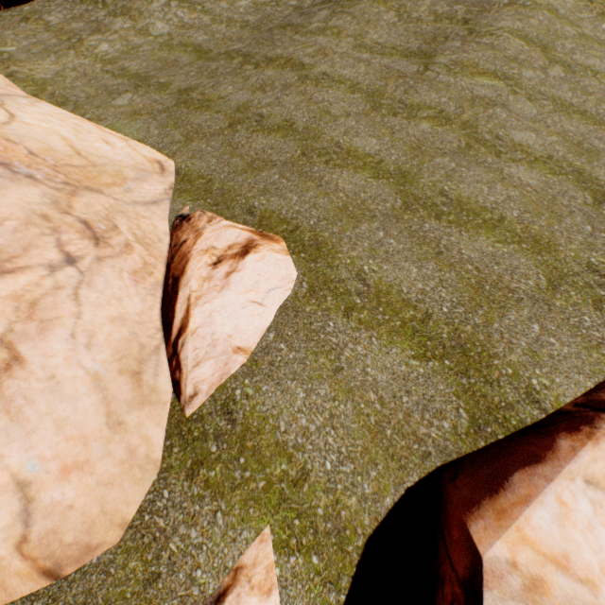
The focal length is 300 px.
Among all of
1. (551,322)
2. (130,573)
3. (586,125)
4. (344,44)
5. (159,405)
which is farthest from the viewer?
(344,44)

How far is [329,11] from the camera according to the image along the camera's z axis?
45.0 ft

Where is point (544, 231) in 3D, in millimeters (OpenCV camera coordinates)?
(4853, -1434, 6078)

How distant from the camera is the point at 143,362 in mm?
4500

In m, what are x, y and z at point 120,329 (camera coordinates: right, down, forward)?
(-2.82, 0.42, 4.70)

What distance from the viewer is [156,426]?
13.2 ft

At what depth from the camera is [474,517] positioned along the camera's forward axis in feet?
9.91

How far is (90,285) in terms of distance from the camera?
16.1ft

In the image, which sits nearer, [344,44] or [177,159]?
[177,159]

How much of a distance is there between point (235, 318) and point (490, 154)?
7501 mm

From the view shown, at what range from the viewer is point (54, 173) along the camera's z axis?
5.96 metres

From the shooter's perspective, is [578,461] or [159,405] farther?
[159,405]

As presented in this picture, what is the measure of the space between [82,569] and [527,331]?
6578mm

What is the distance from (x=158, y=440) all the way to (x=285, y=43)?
582 inches

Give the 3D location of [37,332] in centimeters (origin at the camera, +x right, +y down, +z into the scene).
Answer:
(-357, 40, 408)

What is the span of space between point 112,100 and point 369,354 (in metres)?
13.5

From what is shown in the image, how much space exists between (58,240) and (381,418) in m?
5.90

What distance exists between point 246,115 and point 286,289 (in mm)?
6977

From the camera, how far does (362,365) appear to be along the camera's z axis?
178 inches

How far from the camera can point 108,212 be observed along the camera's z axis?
6086 millimetres

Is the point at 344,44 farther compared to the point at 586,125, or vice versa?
the point at 344,44

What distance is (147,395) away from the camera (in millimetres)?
4223

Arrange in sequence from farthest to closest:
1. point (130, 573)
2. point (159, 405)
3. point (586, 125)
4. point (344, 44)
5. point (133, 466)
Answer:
point (344, 44), point (586, 125), point (159, 405), point (133, 466), point (130, 573)
